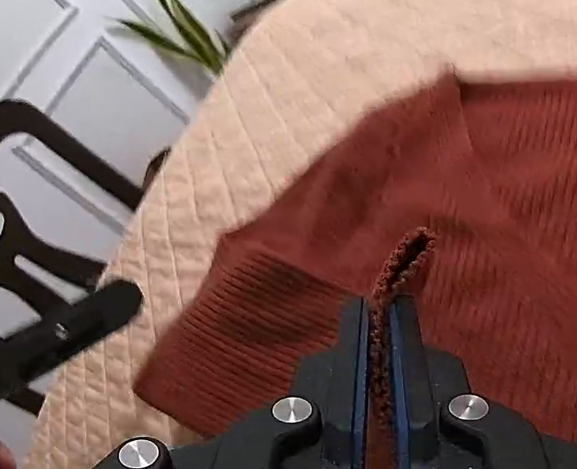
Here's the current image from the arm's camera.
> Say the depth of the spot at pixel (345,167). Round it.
~23 cm
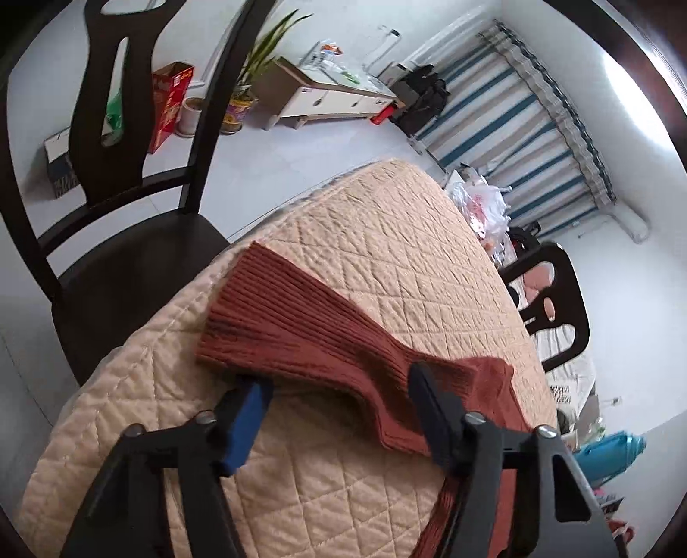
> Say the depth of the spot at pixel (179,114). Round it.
~85 cm
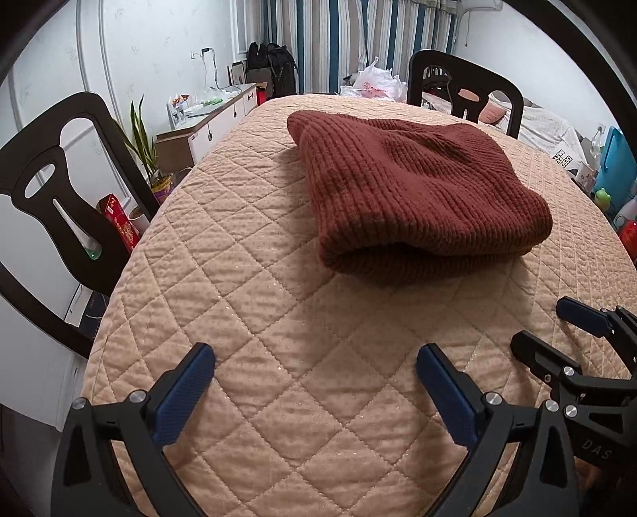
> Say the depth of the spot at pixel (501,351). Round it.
~10 cm
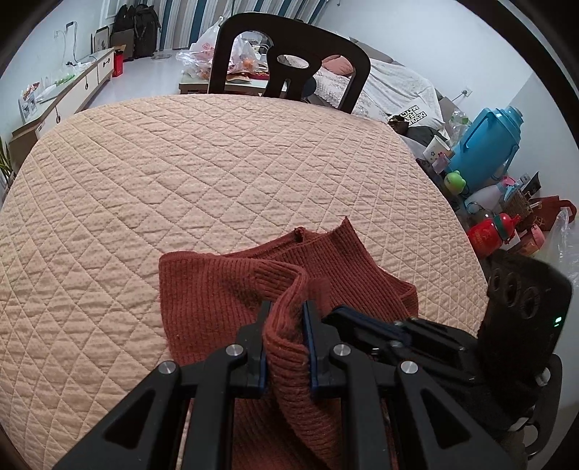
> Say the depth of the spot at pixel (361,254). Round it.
~21 cm
